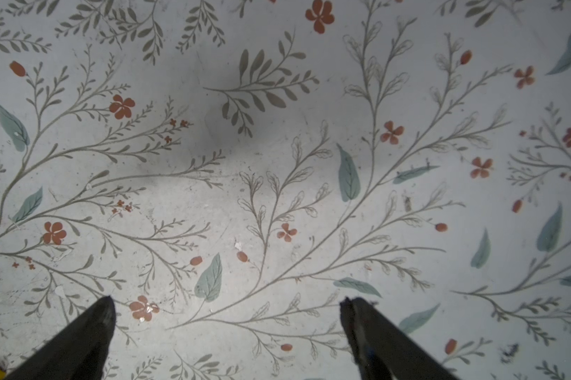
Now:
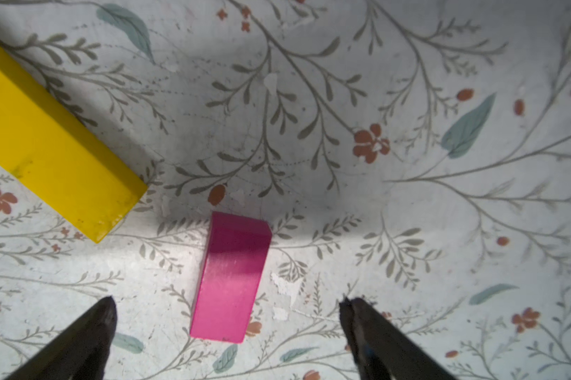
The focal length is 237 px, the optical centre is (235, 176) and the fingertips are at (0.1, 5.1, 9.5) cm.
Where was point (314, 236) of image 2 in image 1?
[132, 377]
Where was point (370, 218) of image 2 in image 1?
[168, 356]
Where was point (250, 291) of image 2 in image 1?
out of view
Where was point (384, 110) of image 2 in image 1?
[142, 286]
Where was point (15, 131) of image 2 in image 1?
out of view
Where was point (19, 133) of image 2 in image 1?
out of view
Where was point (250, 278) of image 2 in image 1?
out of view
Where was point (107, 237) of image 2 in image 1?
out of view
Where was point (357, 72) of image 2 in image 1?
[113, 270]
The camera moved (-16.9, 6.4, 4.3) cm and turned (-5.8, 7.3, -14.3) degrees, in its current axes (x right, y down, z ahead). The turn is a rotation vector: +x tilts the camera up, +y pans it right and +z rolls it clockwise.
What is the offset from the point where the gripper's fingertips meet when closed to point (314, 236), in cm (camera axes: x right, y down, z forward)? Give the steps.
Match in image 1: (132, 377)
Lens distortion: small
Corrected for the turn = (132, 377) rotated by (5.8, -7.3, 14.3) degrees = (58, 318)
Shift in x = 58 − 314 = -256 px
Pixels from centre = 58 − 235 = -177 px
Depth = (focal length × move right − pixels from centre × move ahead) ÷ shift = (237 × (-16.9) − (-177) × 4.3) ÷ (-256) = (-4005.3 − (-761.1)) ÷ (-256) = -3244.2 ÷ (-256) = 12.7 cm
Right of the camera ≈ 4.3 cm
Down from the camera ≈ 3.0 cm
From the fingertips = (right, down, depth) − fingertips = (4.3, 3.0, 12.7) − (0.1, 5.1, 9.5) = (4.2, -2.1, 3.2) cm
Is that point where the fingertips would close? no
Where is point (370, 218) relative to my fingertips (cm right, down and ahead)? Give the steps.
Match in image 1: (168, 356)
Lens distortion: small
Corrected for the turn = (168, 356) rotated by (5.8, -7.3, 14.3) degrees = (100, 305)
Shift in x = 100 − 370 = -270 px
Pixels from centre = 100 − 235 = -135 px
Depth = (focal length × move right − pixels from centre × move ahead) ÷ shift = (237 × (-16.9) − (-135) × 4.3) ÷ (-270) = (-4005.3 − (-580.5)) ÷ (-270) = -3424.8 ÷ (-270) = 12.7 cm
Right of the camera ≈ 7.3 cm
Down from the camera ≈ 2.1 cm
From the fingertips = (right, down, depth) − fingertips = (7.3, 2.1, 12.7) − (0.1, 5.1, 9.5) = (7.2, -3.0, 3.2) cm
Is that point where the fingertips would close? no
